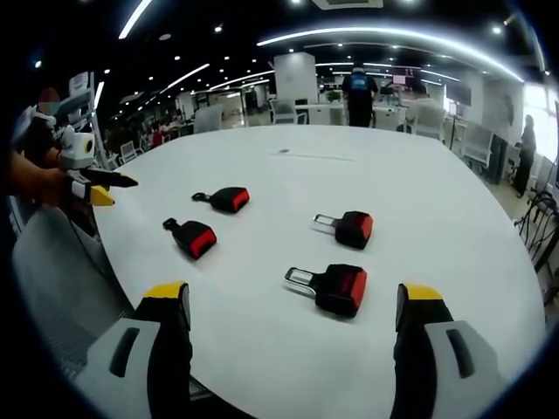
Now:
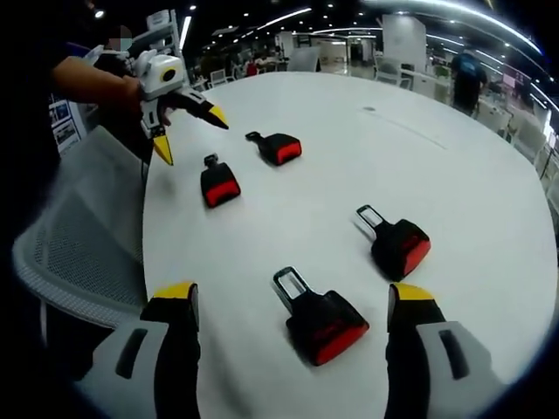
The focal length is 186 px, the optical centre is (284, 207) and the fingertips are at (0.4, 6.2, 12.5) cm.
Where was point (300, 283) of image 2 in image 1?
[305, 273]
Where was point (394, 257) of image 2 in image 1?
[353, 232]
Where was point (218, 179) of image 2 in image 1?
[195, 232]
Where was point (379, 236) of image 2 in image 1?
[337, 227]
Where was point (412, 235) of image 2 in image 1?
[357, 217]
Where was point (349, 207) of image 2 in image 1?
[305, 220]
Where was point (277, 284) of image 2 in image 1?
[291, 281]
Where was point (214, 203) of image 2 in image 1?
[198, 254]
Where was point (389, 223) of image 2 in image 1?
[338, 219]
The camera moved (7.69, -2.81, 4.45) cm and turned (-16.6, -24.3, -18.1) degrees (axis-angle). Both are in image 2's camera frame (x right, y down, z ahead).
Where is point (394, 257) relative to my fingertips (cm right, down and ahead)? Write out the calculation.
Match in image 1: (353, 232)
Lens distortion: too large to triangulate
Estimated depth ≈ 13.4 cm
Right of the camera ≈ 9.3 cm
Down from the camera ≈ 4.3 cm
Offset = (right, down, depth) − fingertips = (9.3, 4.3, 13.4) − (0.4, 6.2, 12.5) = (8.9, -1.9, 0.9) cm
Between the fingers? no
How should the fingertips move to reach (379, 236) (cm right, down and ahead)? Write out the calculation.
Match in image 1: (337, 227)
Lens distortion: too large to triangulate
Estimated depth ≈ 15.4 cm
Right of the camera ≈ 8.8 cm
Down from the camera ≈ 2.7 cm
Offset = (right, down, depth) − fingertips = (8.8, 2.7, 15.4) − (0.4, 6.2, 12.5) = (8.4, -3.5, 2.9) cm
Between the fingers? no
